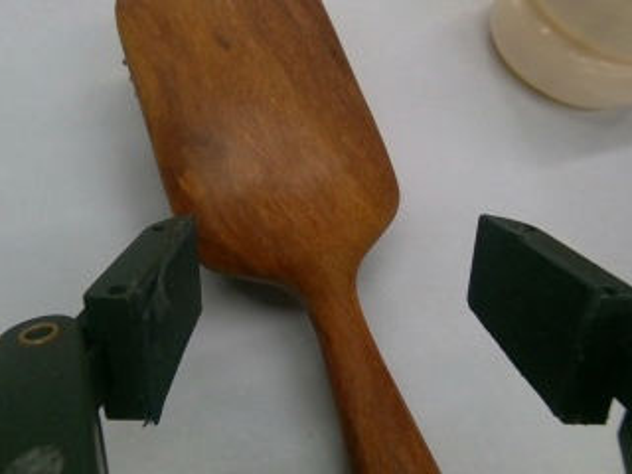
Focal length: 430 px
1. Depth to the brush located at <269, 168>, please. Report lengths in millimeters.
roughly 145mm
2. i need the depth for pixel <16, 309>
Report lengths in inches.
roughly 5.8in
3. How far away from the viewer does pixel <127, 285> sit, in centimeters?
roughly 6.8cm
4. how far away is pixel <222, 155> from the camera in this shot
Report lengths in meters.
roughly 0.144m
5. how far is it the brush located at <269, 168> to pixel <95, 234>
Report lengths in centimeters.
roughly 7.7cm
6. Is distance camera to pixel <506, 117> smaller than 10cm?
no
